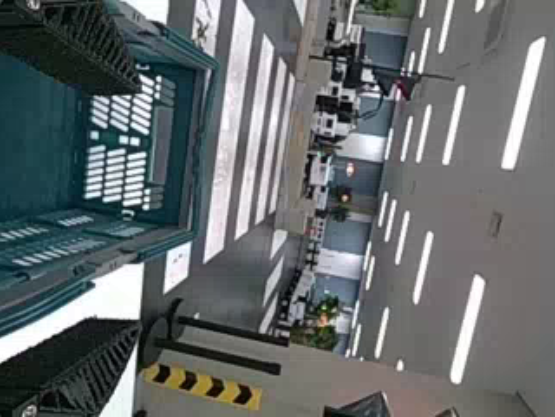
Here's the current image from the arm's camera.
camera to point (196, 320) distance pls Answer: approximately 2.90 m
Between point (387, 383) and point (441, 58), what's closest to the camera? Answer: point (387, 383)
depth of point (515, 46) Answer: approximately 4.15 m
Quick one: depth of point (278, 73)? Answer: approximately 4.89 m
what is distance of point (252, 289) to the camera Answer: approximately 5.80 m
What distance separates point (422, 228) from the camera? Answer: approximately 6.99 m
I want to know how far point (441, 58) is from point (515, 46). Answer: approximately 3.93 m
